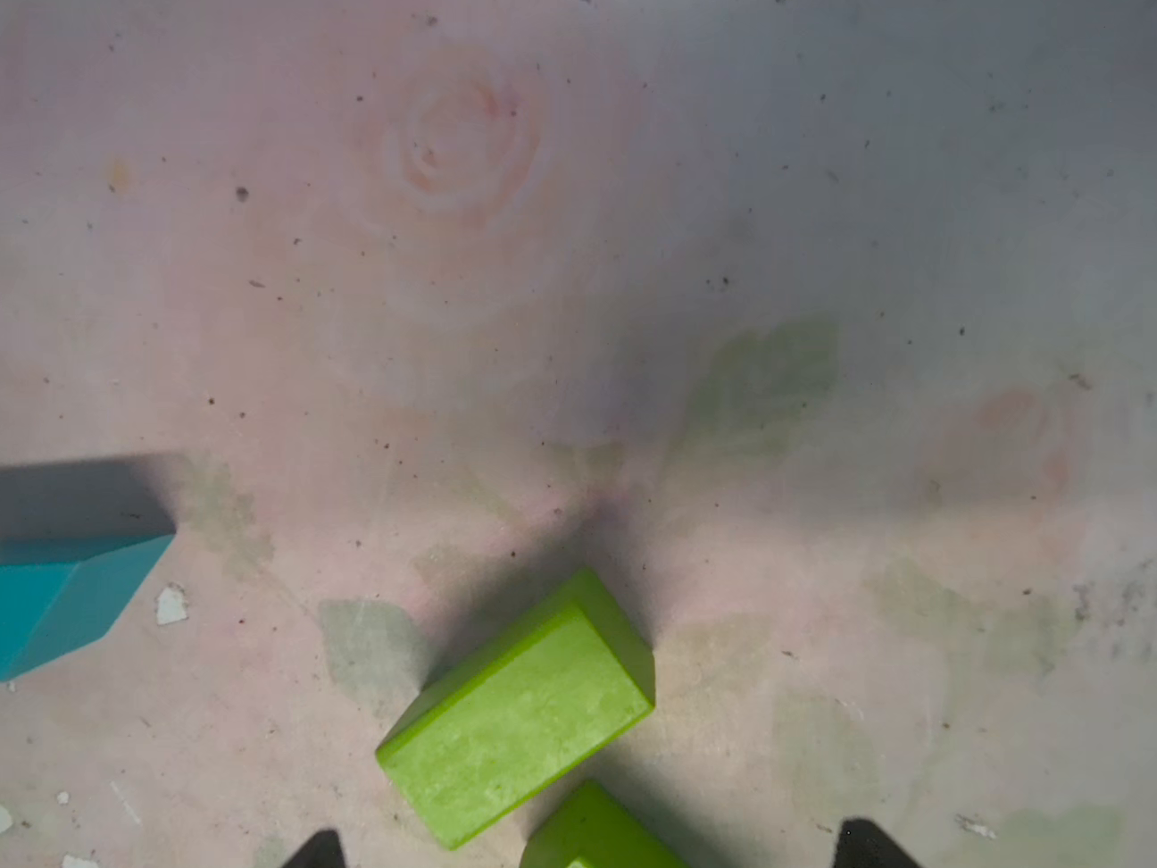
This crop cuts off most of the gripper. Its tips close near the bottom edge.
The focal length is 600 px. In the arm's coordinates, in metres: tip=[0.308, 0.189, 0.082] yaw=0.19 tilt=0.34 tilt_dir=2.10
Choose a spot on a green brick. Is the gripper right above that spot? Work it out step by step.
Green brick: at (538, 700)
Going straight down, the gripper lands at: (599, 711)
Error right in the picture ≈ -0.013 m
Error up in the picture ≈ 0.001 m
Picture right, in the arm's axes = (cos(yaw), sin(yaw)) = (cos(0.19), sin(0.19)) = (0.982, 0.189)
Picture up, in the arm's axes = (-sin(yaw), cos(yaw)) = (-0.189, 0.982)
Move = error right · picture right + error up · picture up = -0.013 · (0.982, 0.189) + 0.001 · (-0.189, 0.982) = (-0.013, -0.001) m
Target = tip + move = (0.308, 0.189) + (-0.013, -0.001) = (0.295, 0.188) m
Length of the move = √((-0.013)² + (-0.001)²) = 0.013 m
Lined up (within 0.02 m)? 0.013 < 0.02, so yes
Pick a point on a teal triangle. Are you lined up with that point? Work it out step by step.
Teal triangle: at (20, 604)
Going straight down, the gripper lands at: (599, 711)
Error right in the picture ≈ -0.138 m
Error up in the picture ≈ 0.018 m
Picture right, in the arm's axes = (cos(yaw), sin(yaw)) = (cos(0.19), sin(0.19)) = (0.982, 0.189)
Picture up, in the arm's axes = (-sin(yaw), cos(yaw)) = (-0.189, 0.982)
Move = error right · picture right + error up · picture up = -0.138 · (0.982, 0.189) + 0.018 · (-0.189, 0.982) = (-0.139, -0.008) m
Target = tip + move = (0.308, 0.189) + (-0.139, -0.008) = (0.169, 0.181) m
Length of the move = √((-0.139)² + (-0.008)²) = 0.139 m
Lined up (within 0.02 m)? 0.139 ≥ 0.02, so no
